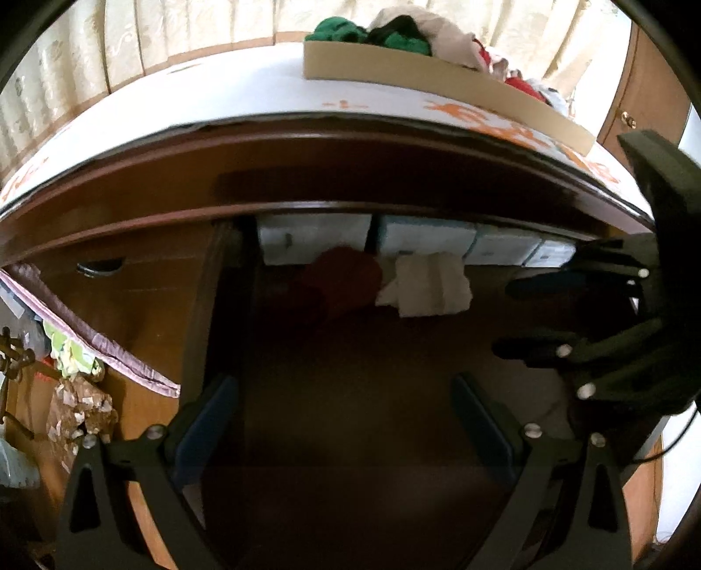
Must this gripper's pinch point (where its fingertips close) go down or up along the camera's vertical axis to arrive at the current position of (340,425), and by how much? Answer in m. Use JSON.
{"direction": "down", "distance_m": 0.052}

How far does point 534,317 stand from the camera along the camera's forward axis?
0.236 meters

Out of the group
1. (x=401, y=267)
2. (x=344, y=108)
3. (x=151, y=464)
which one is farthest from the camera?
(x=401, y=267)

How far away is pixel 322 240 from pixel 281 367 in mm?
107

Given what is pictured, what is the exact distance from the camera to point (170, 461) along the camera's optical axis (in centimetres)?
5.5

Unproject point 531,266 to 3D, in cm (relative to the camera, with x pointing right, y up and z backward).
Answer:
(23.6, 4.1, -27.4)

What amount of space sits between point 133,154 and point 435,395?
0.245 meters

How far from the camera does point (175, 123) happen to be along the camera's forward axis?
0.281 feet

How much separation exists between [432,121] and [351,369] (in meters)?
0.167

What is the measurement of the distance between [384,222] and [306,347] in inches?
4.63

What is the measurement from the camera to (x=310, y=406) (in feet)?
0.580

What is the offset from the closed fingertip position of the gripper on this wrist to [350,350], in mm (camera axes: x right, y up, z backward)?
(6, -4, -71)

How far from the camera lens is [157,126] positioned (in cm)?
8.7

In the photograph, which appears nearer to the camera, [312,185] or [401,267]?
[312,185]

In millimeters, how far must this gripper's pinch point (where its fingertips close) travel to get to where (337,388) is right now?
62

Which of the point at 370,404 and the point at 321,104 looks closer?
the point at 321,104

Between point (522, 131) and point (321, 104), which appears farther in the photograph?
point (522, 131)

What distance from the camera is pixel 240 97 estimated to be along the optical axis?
10.5cm

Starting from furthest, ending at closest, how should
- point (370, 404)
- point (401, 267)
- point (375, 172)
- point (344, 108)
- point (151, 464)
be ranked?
point (401, 267) > point (370, 404) > point (375, 172) > point (344, 108) > point (151, 464)

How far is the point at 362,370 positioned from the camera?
19.4cm

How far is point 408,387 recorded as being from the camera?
0.624ft

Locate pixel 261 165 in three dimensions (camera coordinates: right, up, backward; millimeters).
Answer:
(-37, 61, -107)

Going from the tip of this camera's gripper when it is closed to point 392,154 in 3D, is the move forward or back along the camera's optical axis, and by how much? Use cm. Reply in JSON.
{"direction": "back", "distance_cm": 2.5}

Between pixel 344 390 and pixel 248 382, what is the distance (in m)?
0.070

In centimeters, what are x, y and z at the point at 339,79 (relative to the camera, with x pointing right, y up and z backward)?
(-0.2, 15.6, -14.2)

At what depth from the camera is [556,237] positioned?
0.222 m

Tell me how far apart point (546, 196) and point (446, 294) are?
0.111 m
